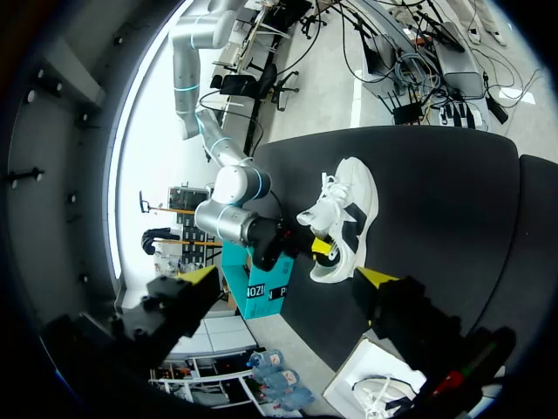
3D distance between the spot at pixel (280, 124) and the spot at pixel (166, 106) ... 2.07 meters.
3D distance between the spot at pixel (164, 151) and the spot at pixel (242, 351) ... 3.61 meters.
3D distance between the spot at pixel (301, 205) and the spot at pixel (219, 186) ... 0.28 meters.
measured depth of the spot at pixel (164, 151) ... 2.56 meters.
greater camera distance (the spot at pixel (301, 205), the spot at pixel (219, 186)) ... The spot at pixel (301, 205).
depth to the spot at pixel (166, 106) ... 2.37 meters.
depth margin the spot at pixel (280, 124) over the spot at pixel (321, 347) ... 2.02 meters.
